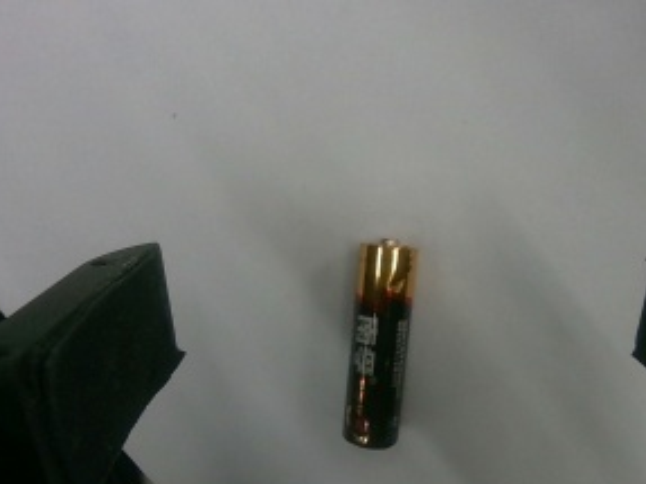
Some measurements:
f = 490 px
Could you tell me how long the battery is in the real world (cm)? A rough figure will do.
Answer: My estimate is 5 cm.
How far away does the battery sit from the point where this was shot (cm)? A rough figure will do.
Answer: Close to 12 cm.
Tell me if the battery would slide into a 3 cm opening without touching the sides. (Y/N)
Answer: Y
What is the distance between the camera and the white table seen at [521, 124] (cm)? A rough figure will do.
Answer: Depth: 12 cm.
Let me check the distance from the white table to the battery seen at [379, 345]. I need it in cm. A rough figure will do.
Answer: The distance is about 7 cm.
